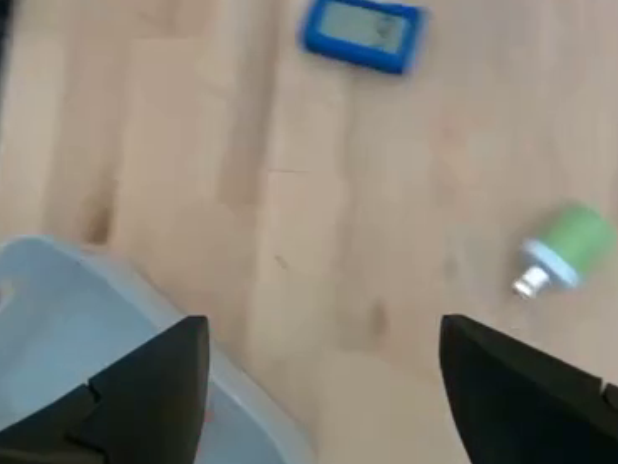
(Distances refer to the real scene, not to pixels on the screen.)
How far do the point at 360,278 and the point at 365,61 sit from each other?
0.396 feet

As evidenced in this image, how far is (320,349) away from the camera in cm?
29.8

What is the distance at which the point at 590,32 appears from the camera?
29.9 cm

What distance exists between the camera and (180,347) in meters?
0.085

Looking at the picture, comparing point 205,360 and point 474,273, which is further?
point 474,273

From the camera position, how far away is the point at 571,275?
0.264m

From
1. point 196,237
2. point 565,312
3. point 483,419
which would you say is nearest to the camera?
point 483,419

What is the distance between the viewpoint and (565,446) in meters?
0.069

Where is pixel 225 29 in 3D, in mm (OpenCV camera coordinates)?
(-51, -122, 324)

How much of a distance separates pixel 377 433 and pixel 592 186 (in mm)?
171

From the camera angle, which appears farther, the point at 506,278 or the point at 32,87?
the point at 32,87

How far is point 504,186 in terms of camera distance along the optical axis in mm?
295

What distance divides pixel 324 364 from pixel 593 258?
14.8 centimetres

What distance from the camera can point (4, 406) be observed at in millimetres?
305

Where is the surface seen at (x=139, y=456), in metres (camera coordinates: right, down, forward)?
(-0.021, 0.028, 0.065)

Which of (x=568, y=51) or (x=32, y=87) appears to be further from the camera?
(x=32, y=87)

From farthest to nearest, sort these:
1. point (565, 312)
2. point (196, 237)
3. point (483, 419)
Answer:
point (196, 237), point (565, 312), point (483, 419)

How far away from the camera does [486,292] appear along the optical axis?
291 mm

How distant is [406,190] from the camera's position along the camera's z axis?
0.301 meters

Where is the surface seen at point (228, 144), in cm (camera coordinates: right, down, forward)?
(-4.8, -5.1, 31.6)

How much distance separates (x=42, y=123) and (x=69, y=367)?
155mm

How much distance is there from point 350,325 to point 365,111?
120mm

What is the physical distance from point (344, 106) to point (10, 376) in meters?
0.252
